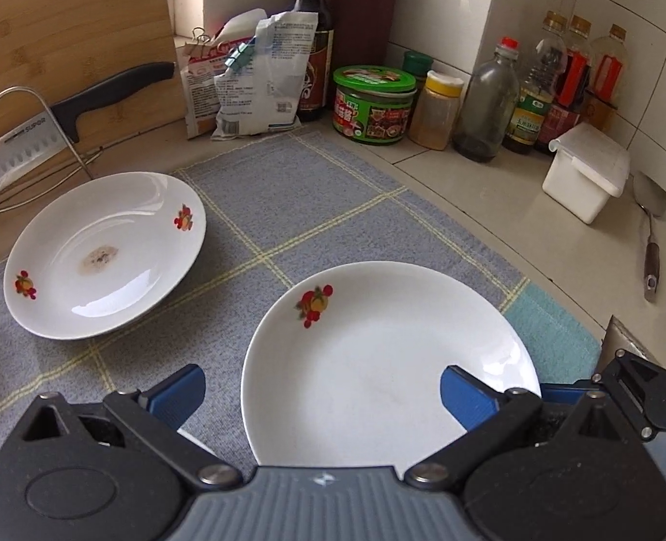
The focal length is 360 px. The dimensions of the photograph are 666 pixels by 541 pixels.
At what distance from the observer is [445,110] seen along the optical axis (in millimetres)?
409

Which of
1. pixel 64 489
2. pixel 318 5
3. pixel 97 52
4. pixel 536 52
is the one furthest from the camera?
pixel 536 52

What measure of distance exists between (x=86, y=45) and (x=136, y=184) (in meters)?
0.17

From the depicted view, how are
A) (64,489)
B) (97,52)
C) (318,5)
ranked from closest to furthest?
(64,489)
(97,52)
(318,5)

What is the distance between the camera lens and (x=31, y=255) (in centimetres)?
22.8

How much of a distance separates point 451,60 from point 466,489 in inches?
20.02

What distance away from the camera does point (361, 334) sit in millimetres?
239

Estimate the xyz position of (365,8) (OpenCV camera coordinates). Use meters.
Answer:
(0.046, -0.350, 0.387)

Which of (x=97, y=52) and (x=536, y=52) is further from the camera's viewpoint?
(x=536, y=52)

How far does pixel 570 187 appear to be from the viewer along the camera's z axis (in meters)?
0.39

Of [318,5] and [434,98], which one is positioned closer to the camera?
[318,5]

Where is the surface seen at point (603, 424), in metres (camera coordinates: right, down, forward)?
(0.069, 0.038, 0.066)

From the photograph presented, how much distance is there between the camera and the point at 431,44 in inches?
16.69

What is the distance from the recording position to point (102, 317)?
0.22 metres

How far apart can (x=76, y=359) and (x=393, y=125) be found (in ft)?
1.34

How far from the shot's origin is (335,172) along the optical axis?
376mm

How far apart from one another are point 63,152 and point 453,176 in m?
0.43

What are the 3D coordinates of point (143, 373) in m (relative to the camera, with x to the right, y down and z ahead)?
(-0.123, 0.066, 0.204)

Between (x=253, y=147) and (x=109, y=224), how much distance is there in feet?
0.62

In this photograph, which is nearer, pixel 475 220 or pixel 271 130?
pixel 475 220

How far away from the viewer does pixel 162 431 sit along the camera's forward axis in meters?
0.07

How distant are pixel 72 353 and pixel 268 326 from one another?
0.492ft

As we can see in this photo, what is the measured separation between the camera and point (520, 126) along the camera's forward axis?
459 millimetres
